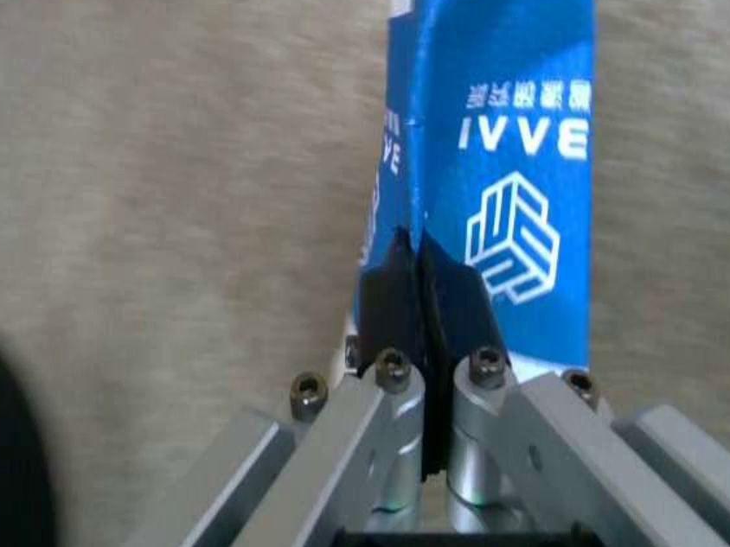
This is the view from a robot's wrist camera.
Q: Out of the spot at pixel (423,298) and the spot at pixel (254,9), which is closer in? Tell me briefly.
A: It looks like the spot at pixel (423,298) is nearer.
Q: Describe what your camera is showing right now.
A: My gripper's dark fingertips are closed on a blue item with a white cube-like logo and lettering, above a blurry brownish-grey surface.
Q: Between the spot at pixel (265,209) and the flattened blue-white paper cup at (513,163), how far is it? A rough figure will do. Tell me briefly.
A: It's about 5in.
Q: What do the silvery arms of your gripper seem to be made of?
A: They seem to be made of metal.
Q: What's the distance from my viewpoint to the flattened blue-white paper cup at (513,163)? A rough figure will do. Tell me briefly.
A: Maybe 5in.
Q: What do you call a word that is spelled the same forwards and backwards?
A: It is called a palindrome.
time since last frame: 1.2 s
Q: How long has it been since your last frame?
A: 1.2 seconds.
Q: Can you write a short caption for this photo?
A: A robot gripper pinches a blue item with white printing.
